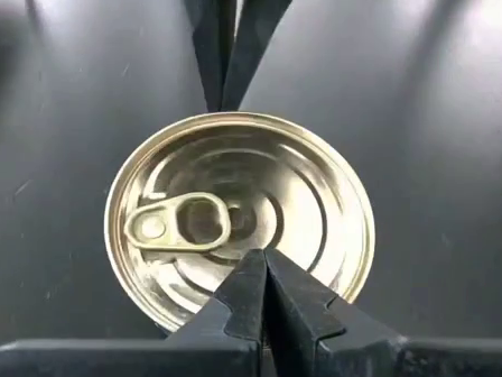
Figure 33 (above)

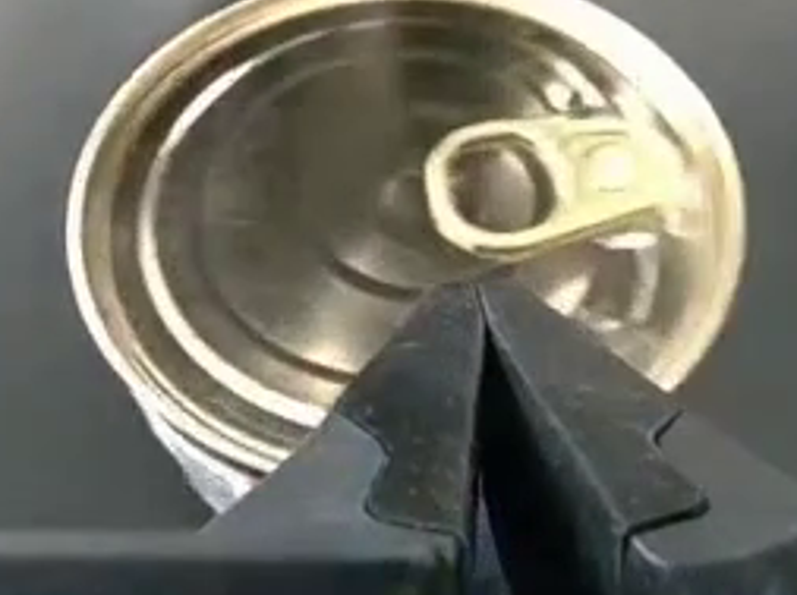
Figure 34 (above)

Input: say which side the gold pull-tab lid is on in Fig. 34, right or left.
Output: right
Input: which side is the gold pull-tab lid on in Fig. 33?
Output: left
